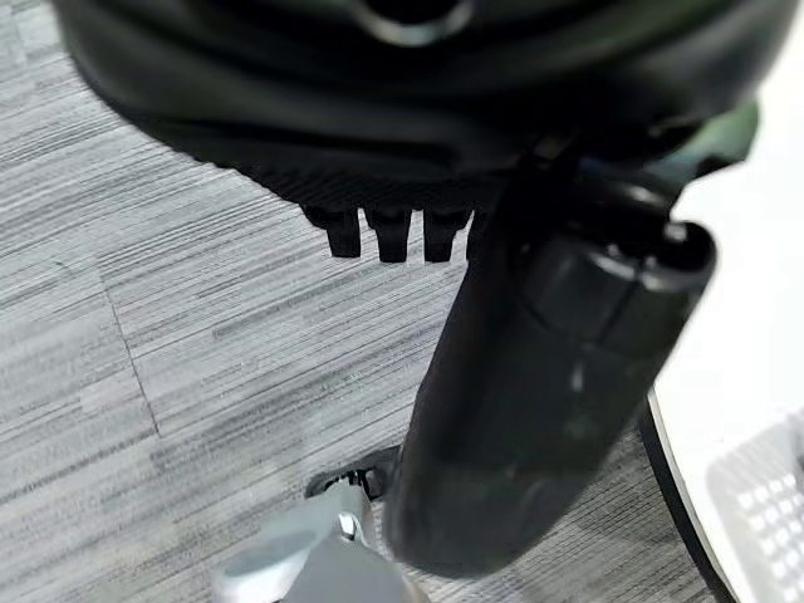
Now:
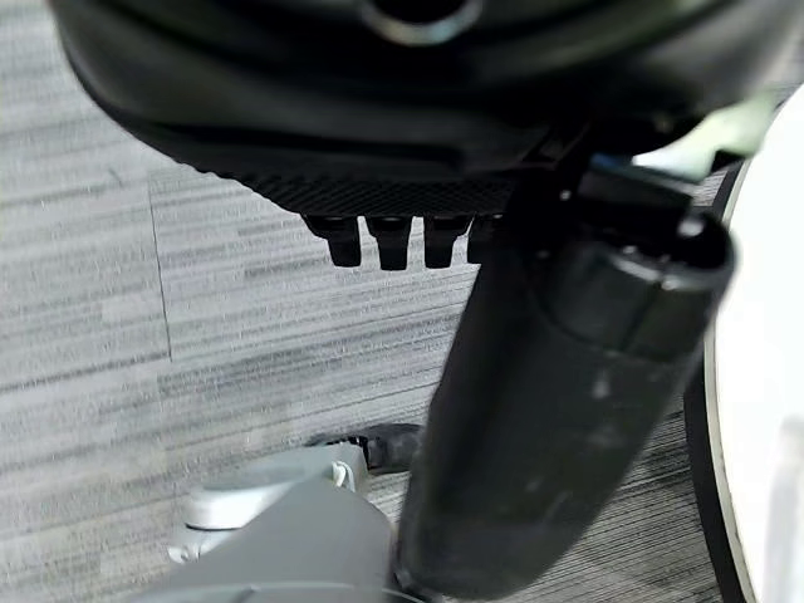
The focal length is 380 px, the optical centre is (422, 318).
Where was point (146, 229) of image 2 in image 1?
[106, 312]
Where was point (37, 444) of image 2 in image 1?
[48, 544]
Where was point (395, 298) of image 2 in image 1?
[364, 325]
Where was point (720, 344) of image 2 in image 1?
hidden
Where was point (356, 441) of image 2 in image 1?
[354, 476]
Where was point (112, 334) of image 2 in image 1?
[96, 423]
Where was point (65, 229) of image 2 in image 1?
[27, 329]
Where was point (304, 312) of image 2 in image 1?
[279, 359]
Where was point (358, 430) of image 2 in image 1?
[355, 461]
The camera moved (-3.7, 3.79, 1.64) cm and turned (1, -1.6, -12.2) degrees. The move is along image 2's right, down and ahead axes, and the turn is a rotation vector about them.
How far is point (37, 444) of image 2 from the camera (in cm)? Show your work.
In image 1: (48, 544)
Lens distortion: too large to triangulate
Depth ≈ 53.7 cm
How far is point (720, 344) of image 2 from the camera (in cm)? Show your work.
In image 1: hidden, so can't triangulate
Depth ≈ 26.3 cm
